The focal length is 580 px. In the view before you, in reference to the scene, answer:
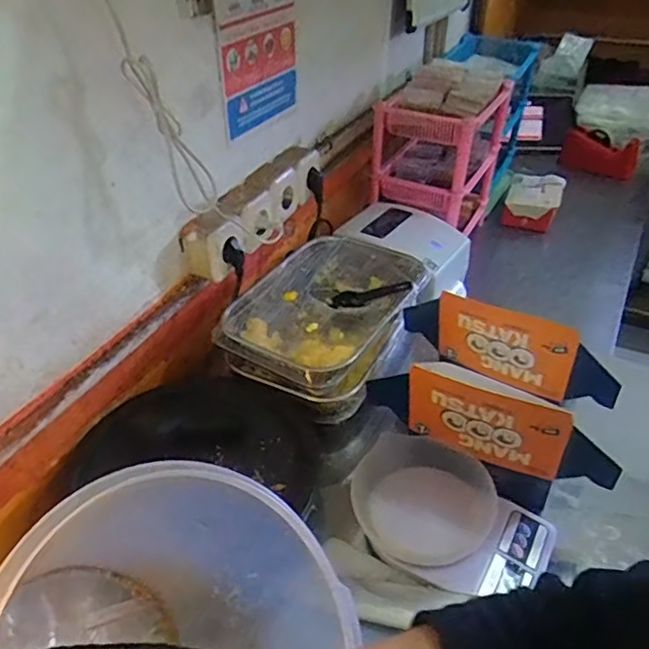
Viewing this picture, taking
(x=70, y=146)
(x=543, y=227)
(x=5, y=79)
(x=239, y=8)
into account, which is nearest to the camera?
(x=5, y=79)

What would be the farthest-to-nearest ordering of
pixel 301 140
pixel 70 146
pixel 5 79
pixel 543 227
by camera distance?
pixel 543 227 > pixel 301 140 > pixel 70 146 > pixel 5 79

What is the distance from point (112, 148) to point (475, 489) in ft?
1.860

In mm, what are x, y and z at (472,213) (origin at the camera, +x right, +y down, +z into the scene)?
(356, -267, 1404)

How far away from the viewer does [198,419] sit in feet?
2.416

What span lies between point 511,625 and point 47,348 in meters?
0.530

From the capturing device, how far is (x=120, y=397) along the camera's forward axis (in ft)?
2.547

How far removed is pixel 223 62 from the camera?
31.17 inches

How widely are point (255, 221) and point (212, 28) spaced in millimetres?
260

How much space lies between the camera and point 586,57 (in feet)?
6.793

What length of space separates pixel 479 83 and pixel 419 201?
27.7cm

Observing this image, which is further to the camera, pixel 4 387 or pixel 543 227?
pixel 543 227

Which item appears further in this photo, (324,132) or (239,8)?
(324,132)

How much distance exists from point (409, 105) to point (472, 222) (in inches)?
16.99

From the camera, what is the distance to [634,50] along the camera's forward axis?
2184 millimetres

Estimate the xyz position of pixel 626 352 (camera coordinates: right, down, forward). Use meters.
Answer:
(1.048, 0.097, 2.022)

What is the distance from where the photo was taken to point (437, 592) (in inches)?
23.82

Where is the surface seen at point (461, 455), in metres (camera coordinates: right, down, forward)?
(0.163, 0.156, 0.692)

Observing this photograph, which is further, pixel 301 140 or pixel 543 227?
pixel 543 227

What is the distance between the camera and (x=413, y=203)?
120.0 cm

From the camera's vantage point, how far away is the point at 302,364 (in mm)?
742

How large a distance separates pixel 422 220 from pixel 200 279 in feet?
1.481

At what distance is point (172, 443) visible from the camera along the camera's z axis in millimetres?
732
